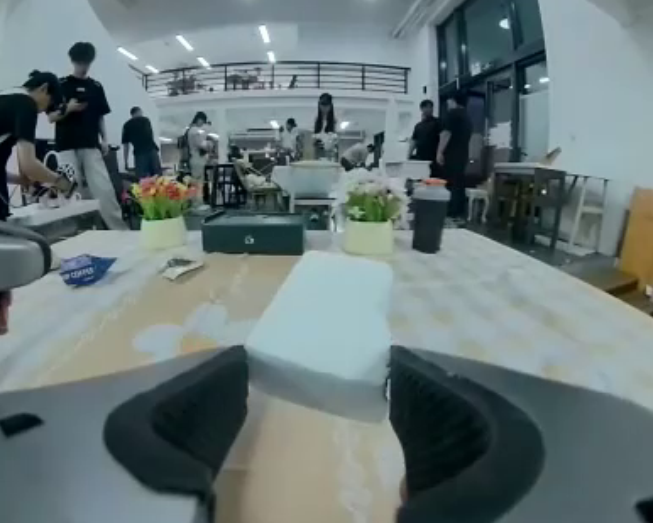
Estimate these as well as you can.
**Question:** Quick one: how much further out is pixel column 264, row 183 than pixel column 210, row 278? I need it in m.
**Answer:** 1.639 m

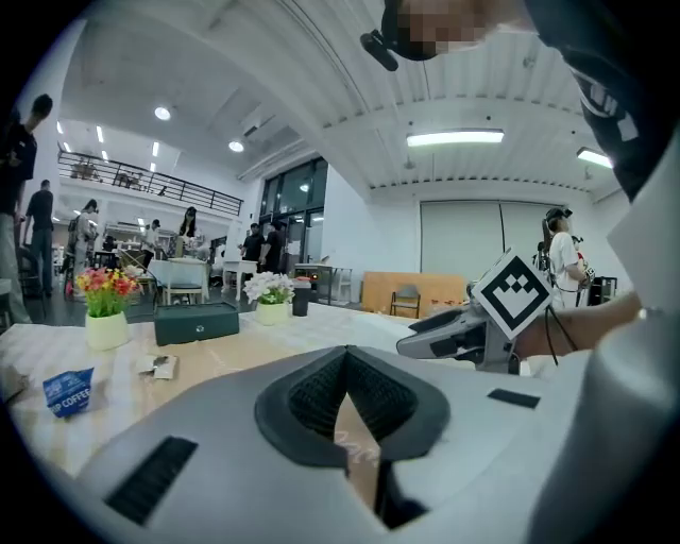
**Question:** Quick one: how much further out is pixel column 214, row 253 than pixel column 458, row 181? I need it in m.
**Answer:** 2.828 m

